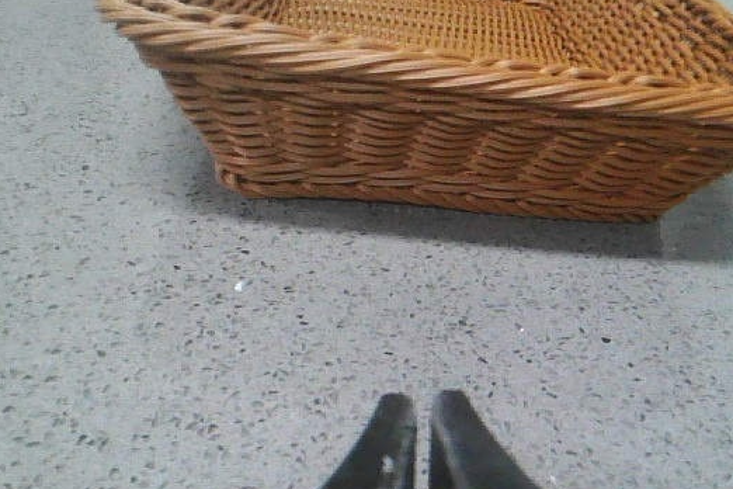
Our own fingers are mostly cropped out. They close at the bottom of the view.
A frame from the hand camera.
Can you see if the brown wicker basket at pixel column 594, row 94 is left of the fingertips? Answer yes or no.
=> no
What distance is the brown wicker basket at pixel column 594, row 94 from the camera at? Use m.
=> Around 0.202 meters.
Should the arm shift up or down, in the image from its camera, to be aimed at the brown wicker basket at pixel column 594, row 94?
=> It's up.
